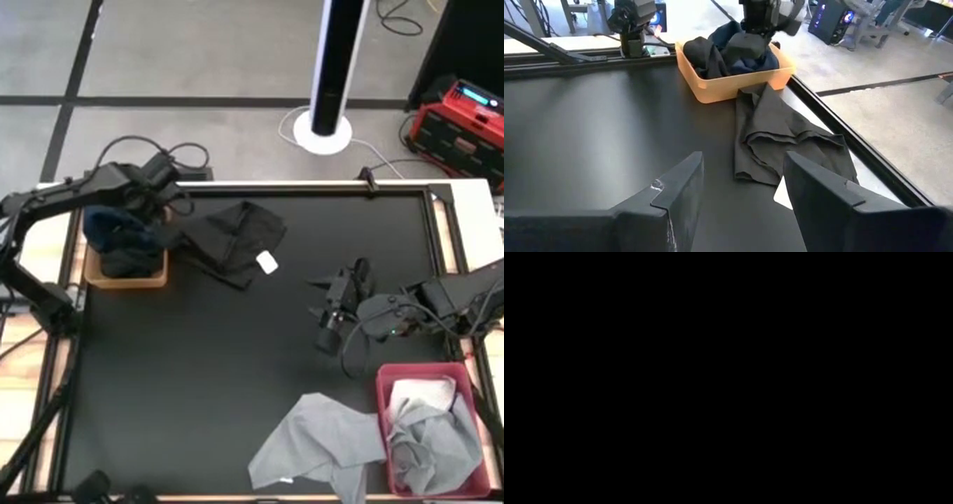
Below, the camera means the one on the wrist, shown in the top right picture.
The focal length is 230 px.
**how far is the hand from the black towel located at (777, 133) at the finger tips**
That's about 318 mm.

